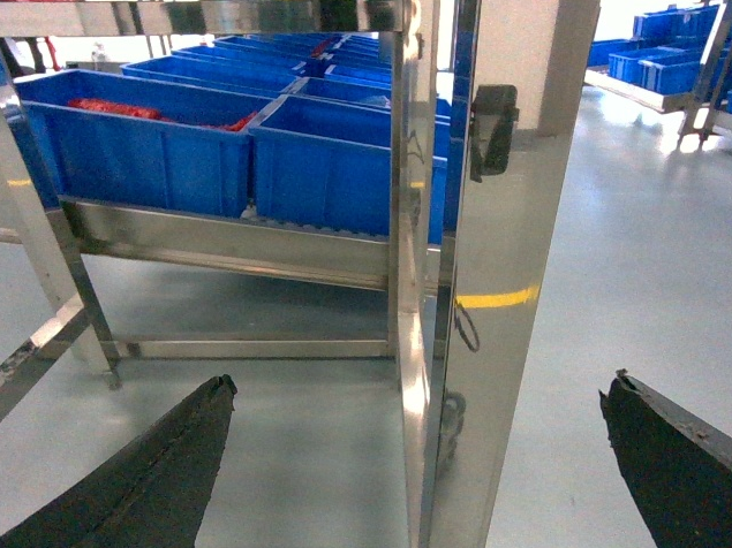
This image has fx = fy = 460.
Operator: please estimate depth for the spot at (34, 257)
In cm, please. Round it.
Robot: ~82 cm
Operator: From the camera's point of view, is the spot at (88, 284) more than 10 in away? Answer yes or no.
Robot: yes
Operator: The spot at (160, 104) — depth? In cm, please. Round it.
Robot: ~110 cm
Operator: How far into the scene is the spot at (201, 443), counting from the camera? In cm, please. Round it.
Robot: ~9 cm
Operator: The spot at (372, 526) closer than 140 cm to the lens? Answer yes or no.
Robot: yes
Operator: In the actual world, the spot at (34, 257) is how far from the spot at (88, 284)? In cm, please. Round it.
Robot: ~11 cm
